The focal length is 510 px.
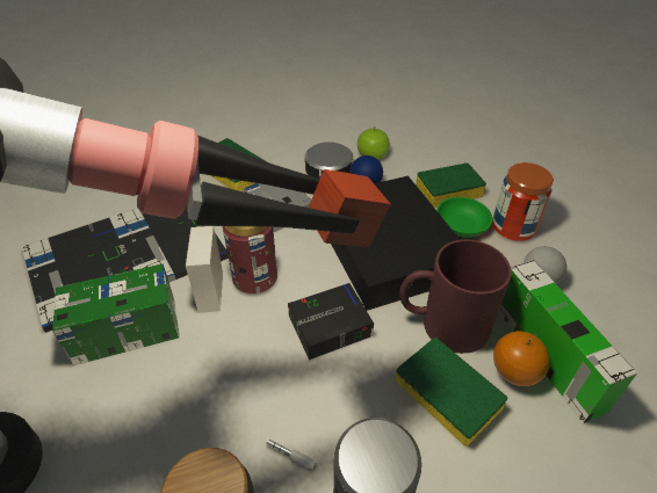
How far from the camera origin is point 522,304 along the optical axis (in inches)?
24.37

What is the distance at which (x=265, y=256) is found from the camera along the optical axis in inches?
25.96

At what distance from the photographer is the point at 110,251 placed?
0.750 m

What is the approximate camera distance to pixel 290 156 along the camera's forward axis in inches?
37.01

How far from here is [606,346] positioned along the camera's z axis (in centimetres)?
54.2

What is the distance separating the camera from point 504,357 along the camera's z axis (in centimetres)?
57.9

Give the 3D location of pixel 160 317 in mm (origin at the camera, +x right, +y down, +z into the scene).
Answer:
(-199, 83, 617)

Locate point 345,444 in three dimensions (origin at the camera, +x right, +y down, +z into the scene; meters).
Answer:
(0.015, 0.169, 0.442)

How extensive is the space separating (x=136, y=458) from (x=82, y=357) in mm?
148

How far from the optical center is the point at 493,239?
780 mm

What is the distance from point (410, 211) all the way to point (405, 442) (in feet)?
1.257

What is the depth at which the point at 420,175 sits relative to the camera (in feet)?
2.779

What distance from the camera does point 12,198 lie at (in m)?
0.851

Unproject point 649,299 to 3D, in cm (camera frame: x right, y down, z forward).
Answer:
(44.4, 7.3, 69.4)
